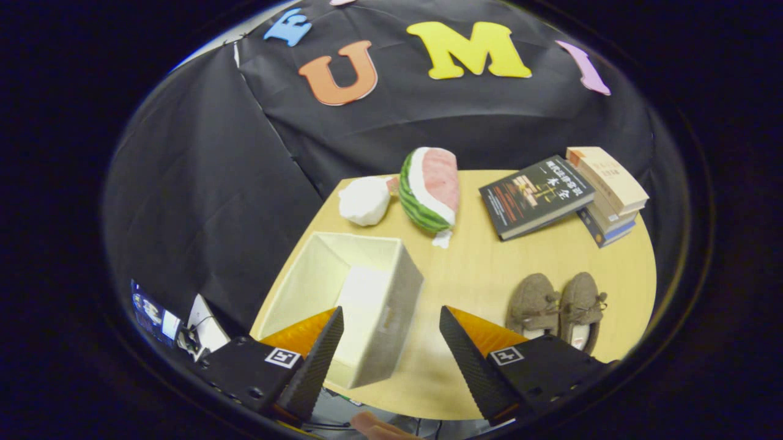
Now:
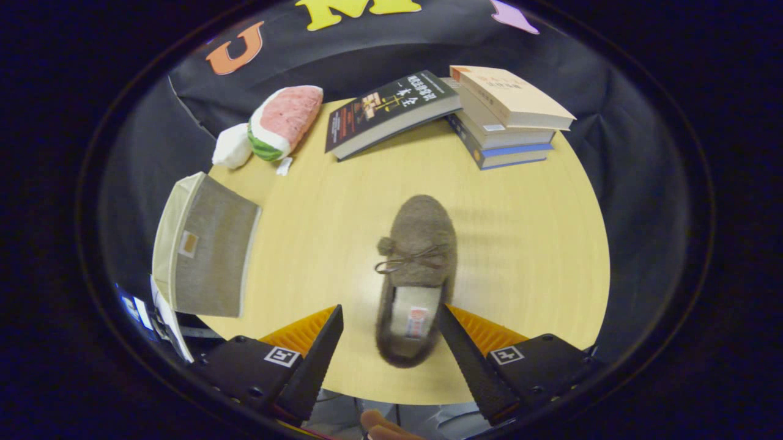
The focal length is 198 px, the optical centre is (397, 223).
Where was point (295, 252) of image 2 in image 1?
hidden
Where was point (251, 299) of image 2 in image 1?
[413, 368]
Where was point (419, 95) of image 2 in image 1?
[568, 187]
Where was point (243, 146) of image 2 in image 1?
[383, 205]
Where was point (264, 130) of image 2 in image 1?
[433, 198]
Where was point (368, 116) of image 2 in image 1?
[531, 203]
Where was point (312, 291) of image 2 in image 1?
hidden
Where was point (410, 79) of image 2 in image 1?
[549, 165]
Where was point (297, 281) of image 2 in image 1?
hidden
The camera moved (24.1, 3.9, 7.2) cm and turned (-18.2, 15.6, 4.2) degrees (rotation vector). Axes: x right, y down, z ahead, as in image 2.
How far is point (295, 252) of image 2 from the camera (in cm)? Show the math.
Same point in image 1: hidden, so can't triangulate
Depth by eye ≈ 29.6 cm
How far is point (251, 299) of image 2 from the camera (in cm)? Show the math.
Same point in image 1: (413, 368)
Lens distortion: too large to triangulate
Depth by eye ≈ 26.8 cm
